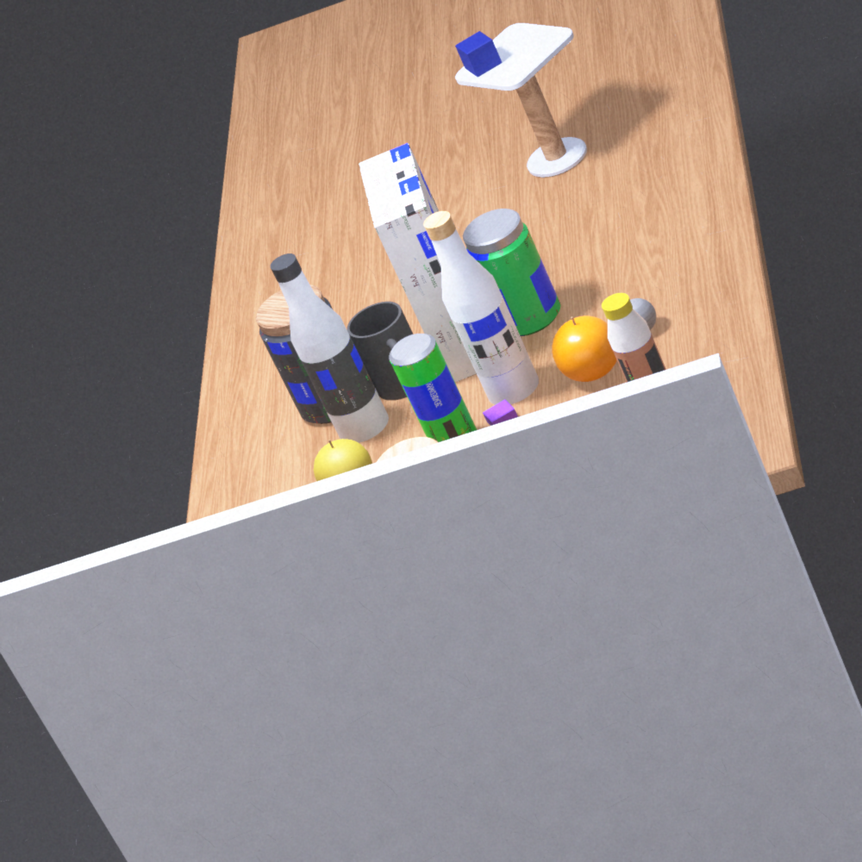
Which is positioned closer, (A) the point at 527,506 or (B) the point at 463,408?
(A) the point at 527,506

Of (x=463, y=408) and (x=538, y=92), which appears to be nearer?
(x=463, y=408)

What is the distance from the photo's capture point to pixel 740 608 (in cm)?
270.9

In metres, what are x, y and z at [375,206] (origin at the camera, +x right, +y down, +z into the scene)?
(-0.060, -0.244, 3.292)

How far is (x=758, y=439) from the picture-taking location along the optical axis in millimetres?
3077

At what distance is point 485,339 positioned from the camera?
3250mm

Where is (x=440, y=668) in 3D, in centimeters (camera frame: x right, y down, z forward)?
(0.9, 21.6, 274.9)

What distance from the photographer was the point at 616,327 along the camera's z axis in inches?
123.83

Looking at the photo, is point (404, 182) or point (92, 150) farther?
point (92, 150)

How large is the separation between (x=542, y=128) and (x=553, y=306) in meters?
0.339

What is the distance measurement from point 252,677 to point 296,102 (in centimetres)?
147.8

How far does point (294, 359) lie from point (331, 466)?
16.8cm

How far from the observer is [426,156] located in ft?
12.519

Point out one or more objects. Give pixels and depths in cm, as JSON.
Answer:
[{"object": "bottle", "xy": [329, 357], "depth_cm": 328.8}]

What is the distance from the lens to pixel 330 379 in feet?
10.838

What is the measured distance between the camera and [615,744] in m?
2.801

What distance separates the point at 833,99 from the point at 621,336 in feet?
7.032

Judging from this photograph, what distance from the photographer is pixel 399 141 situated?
12.708 feet
